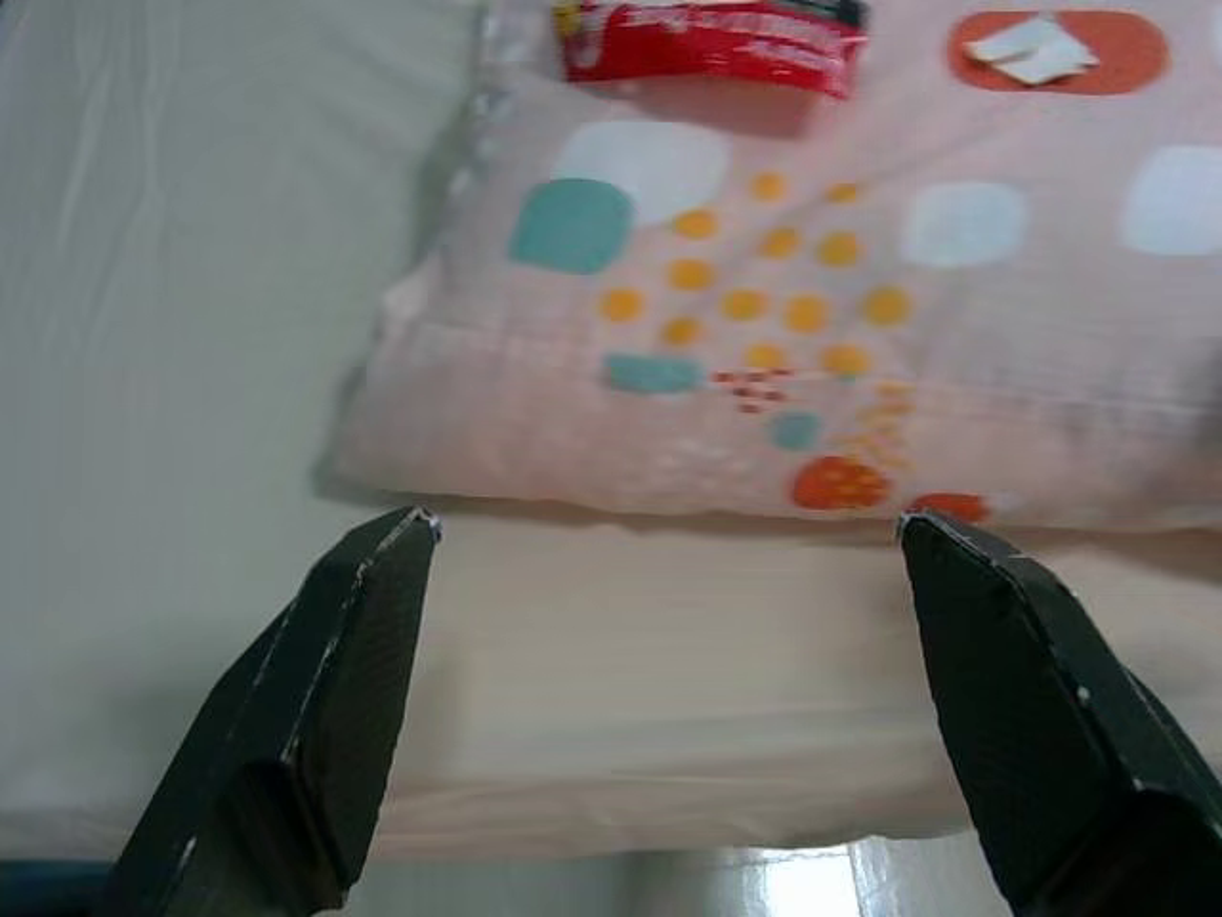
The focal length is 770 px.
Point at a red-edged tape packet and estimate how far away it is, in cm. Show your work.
Pixel: (795, 42)
Edges: (562, 48), (862, 48)
Size in the image = 862 - 562 = 300 px
Actual size ≈ 11.8 cm
Depth = focal length · actual size / size in the image = 770 · 11.8 / 300 = 30.3 cm
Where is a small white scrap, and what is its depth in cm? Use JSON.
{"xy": [1033, 48], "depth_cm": 29.3}
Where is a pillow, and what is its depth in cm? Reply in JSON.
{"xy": [927, 291], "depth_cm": 27.6}
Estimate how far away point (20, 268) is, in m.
0.472
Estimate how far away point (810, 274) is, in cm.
28.3
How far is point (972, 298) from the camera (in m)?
0.273
